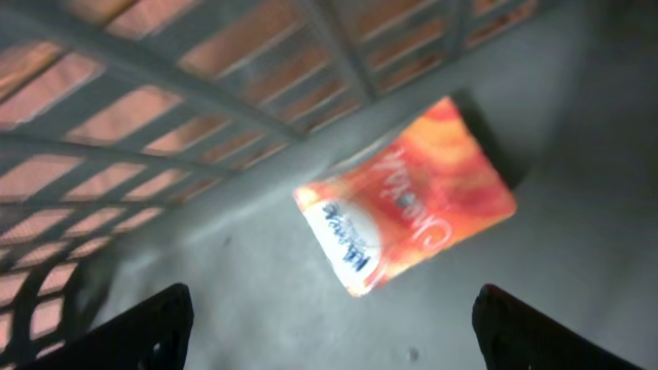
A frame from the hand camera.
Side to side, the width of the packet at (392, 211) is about 1.8 inches.
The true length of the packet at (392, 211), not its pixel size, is 2.8 inches.
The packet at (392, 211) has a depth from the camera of 5.2 inches.
